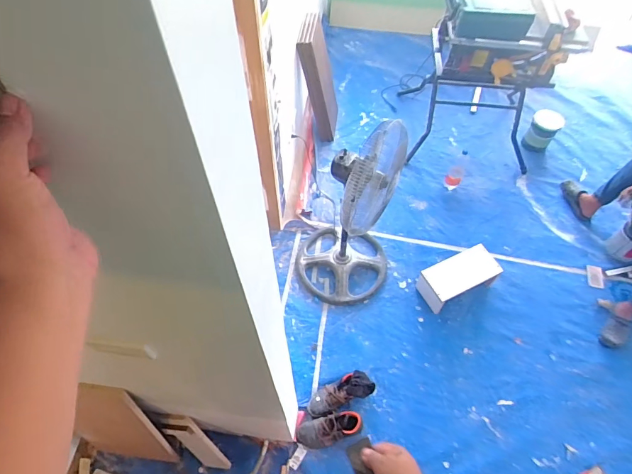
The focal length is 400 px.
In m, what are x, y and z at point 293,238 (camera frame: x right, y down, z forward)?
(-0.123, 0.006, 2.203)

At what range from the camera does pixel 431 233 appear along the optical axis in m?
2.17

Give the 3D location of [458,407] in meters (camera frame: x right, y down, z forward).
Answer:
(0.594, 0.711, 1.685)

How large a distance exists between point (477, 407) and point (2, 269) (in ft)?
5.93

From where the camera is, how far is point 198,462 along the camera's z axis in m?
1.60

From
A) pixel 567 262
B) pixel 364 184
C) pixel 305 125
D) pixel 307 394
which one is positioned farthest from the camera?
pixel 305 125

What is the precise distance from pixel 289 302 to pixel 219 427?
2.089 feet

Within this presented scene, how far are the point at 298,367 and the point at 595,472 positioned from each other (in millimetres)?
1198

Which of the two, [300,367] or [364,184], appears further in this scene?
[300,367]

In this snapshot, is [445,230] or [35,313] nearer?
[35,313]

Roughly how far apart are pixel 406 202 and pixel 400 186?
3.96 inches

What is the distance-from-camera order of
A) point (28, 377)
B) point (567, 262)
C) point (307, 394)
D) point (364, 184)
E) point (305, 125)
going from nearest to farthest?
point (28, 377) → point (364, 184) → point (307, 394) → point (567, 262) → point (305, 125)

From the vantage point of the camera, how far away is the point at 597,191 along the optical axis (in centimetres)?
210.7

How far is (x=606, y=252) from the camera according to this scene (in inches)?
75.66

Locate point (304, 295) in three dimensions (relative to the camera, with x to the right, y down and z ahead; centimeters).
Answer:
(-5.6, 29.0, 200.2)

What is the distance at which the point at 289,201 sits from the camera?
2.38m

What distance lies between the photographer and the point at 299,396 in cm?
174.0

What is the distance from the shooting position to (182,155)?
0.919 feet

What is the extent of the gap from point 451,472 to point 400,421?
9.89 inches

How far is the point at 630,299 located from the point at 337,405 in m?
1.31

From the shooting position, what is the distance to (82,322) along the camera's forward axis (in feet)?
0.84

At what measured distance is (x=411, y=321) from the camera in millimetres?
1895

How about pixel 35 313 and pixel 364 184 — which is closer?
pixel 35 313
